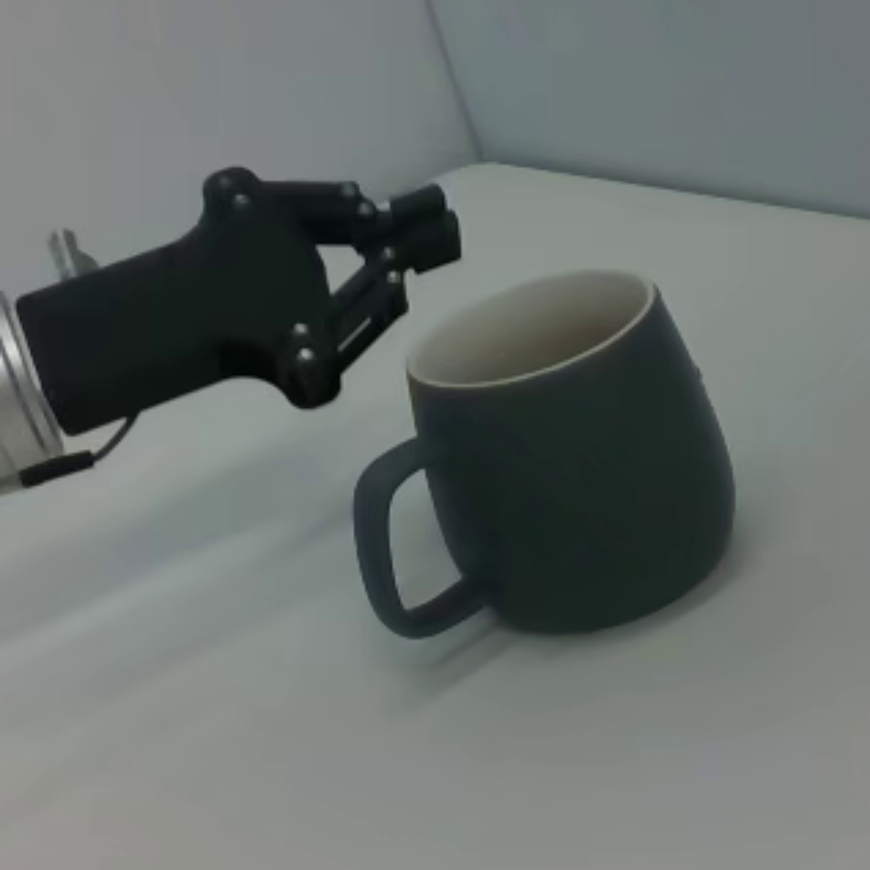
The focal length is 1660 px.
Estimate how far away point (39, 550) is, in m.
0.685
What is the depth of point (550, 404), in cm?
47.2
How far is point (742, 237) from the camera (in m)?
0.758
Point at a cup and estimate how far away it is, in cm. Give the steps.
Location: (566, 454)
Endpoints: (356, 508), (718, 417)
Size in pixels = √((718 − 356)² + (508 − 417)²) = 373 px
True size ≈ 11.4 cm
Depth = focal length × true size ÷ size in pixels = 1660 × 11.4 ÷ 373 = 50.7 cm
